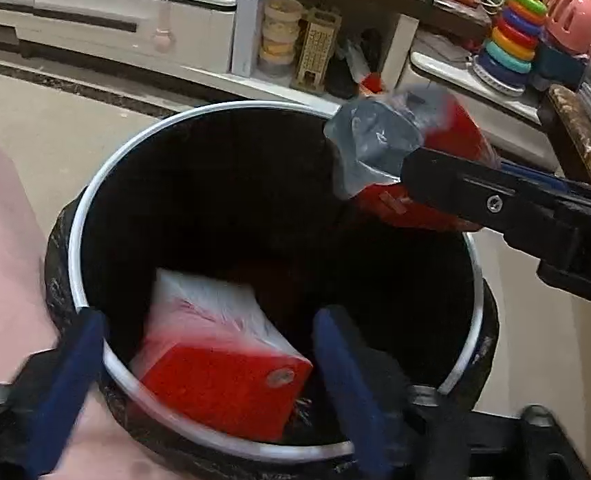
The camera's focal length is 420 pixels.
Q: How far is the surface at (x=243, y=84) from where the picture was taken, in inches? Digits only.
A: 38
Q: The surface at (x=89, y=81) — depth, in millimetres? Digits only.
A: 1023
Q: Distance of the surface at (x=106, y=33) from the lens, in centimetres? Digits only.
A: 92
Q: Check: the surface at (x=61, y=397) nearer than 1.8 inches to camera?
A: Nope
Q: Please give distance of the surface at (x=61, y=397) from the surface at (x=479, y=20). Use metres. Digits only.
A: 0.96
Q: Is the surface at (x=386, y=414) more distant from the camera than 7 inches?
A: Nope
